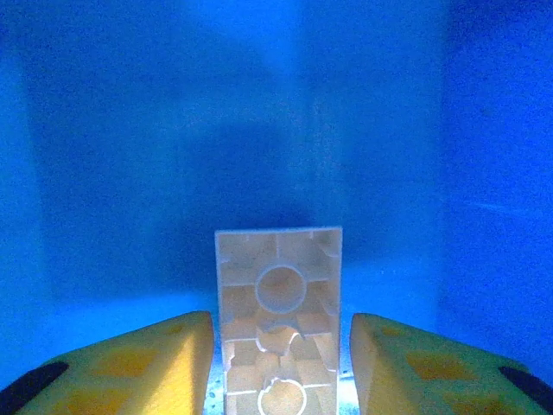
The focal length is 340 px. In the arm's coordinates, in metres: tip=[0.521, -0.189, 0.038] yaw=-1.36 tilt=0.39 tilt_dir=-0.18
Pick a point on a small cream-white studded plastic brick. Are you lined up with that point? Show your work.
Small cream-white studded plastic brick: pixel (277, 274)
Going straight down, the gripper lands at: (281, 330)
Offset right in the image ~ -0.001 m
Offset up in the image ~ 0.018 m
Image right, in the arm's axes = (cos(yaw), sin(yaw)) = (cos(-1.36), sin(-1.36)) = (0.209, -0.978)
Image up, in the arm's axes = (-sin(yaw), cos(yaw)) = (0.978, 0.209)
Move = offset right * image right + offset up * image up = -0.001 * (0.209, -0.978) + 0.018 * (0.978, 0.209) = (0.017, 0.005) m
Target = tip + move = (0.521, -0.189) + (0.017, 0.005) = (0.538, -0.184) m
Distance to move = sqrt(0.017**2 + 0.005**2) = 0.018 m
Lined up (within 0.02 m)? 0.018 < 0.02, so yes
